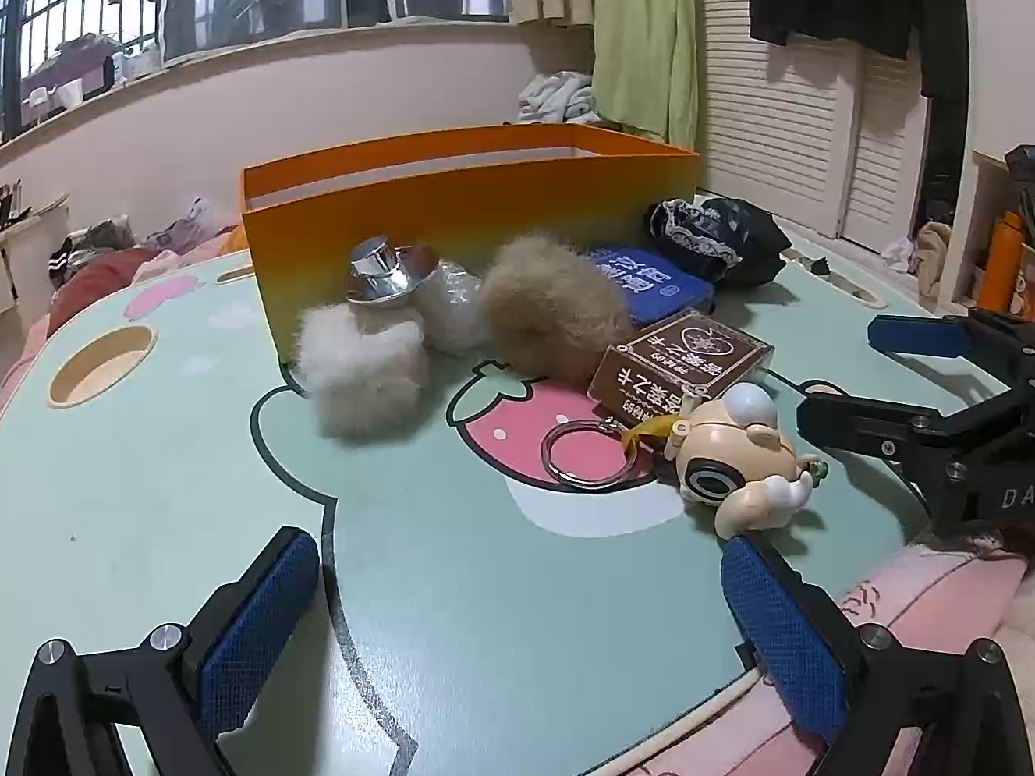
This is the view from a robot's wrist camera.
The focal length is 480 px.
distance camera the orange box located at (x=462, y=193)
18.4 cm

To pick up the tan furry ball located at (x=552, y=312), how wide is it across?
5.0 cm

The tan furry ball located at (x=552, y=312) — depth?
15.9 cm

